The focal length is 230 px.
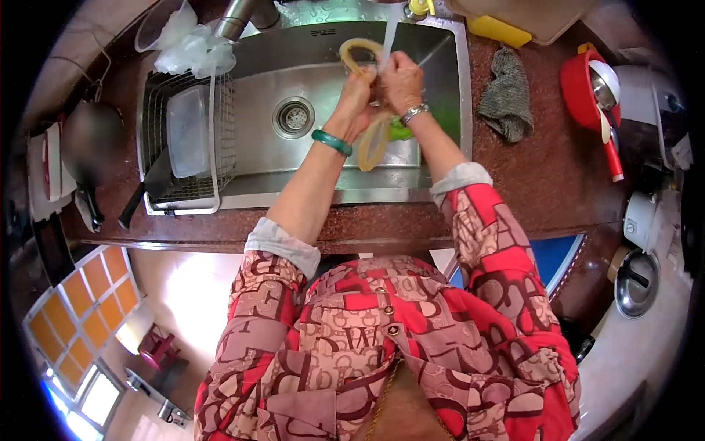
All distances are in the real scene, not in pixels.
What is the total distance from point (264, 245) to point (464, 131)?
359 mm

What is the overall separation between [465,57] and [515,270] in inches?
14.17

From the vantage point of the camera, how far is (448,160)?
0.286 metres

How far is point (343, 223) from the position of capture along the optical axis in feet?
1.292

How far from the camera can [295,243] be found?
249mm

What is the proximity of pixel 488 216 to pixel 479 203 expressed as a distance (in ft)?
0.063

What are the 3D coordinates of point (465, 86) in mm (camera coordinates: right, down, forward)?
(195, -234, 311)

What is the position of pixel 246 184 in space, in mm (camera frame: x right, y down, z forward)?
(-345, -115, 662)

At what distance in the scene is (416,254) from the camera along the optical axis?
54.1cm

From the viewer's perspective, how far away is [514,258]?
7.37 inches

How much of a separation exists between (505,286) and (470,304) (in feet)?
0.133

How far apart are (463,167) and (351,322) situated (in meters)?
0.217

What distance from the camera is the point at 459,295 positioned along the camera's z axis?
213mm

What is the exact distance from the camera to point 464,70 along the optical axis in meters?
0.299

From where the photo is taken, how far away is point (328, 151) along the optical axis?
11.20 inches

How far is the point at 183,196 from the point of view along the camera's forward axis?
0.390 metres

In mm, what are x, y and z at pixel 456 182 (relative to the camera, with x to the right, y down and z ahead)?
(124, -46, 252)

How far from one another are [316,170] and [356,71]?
0.178 m
